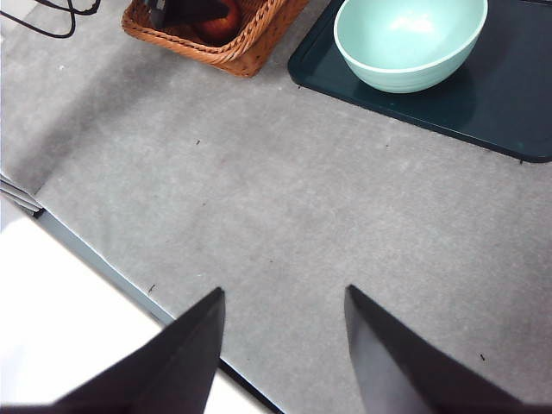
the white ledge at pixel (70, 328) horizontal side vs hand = left
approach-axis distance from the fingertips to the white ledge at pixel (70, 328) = 8.0 in
